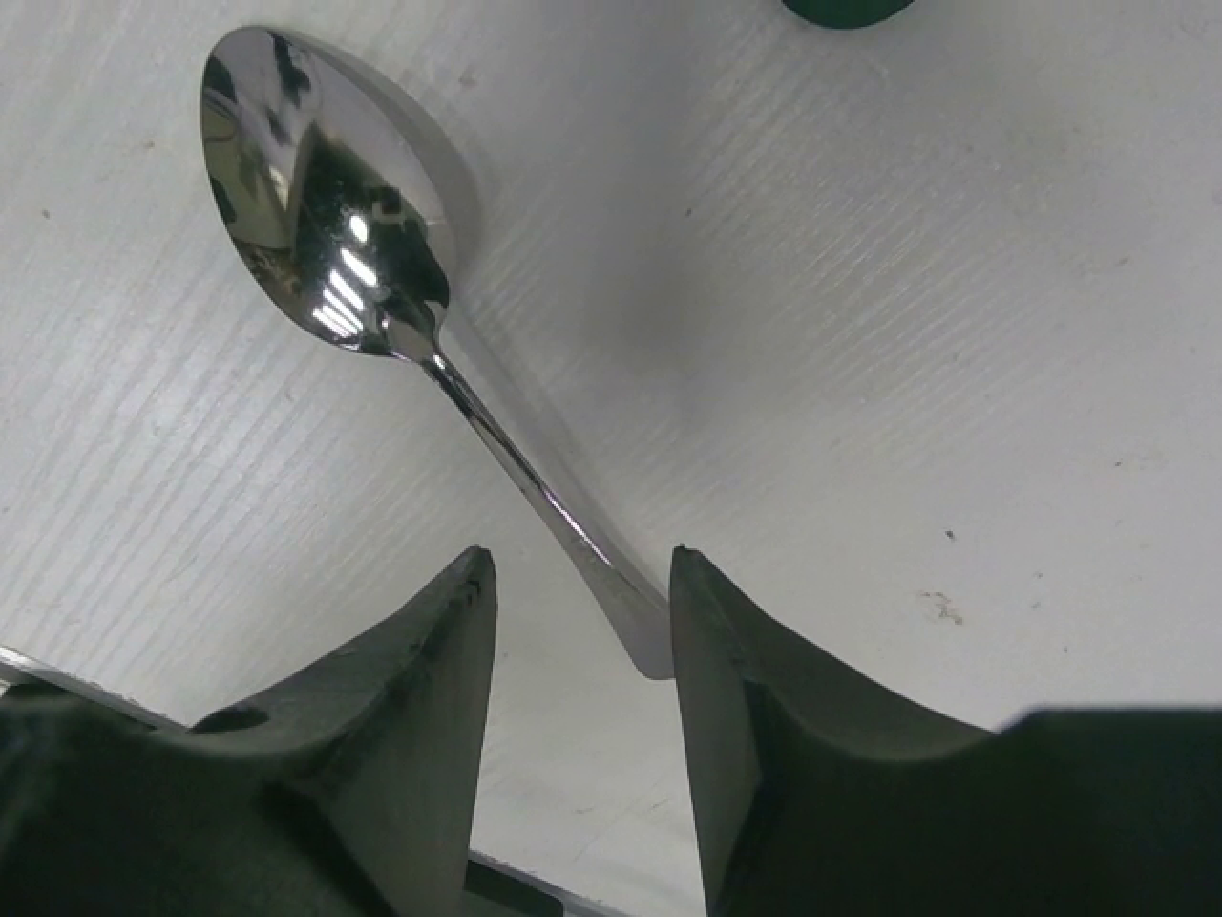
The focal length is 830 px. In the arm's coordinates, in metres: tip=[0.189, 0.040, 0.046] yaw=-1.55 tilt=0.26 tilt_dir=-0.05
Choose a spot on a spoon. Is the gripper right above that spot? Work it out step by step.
Spoon: at (333, 211)
Spot straight below the gripper: (580, 454)
Error right in the image ≈ -0.041 m
Error up in the image ≈ 0.056 m
Image right, in the arm's axes = (cos(yaw), sin(yaw)) = (cos(-1.55), sin(-1.55)) = (0.021, -1.000)
Image up, in the arm's axes = (-sin(yaw), cos(yaw)) = (1.000, 0.021)
Move = error right * image right + error up * image up = -0.041 * (0.021, -1.000) + 0.056 * (1.000, 0.021) = (0.055, 0.042) m
New position = tip + move = (0.189, 0.040) + (0.055, 0.042) = (0.244, 0.082) m
Length of the move = sqrt(0.055^2 + 0.042^2) = 0.069 m
Lined up (within 0.02 m)? 0.069 >= 0.02, so no
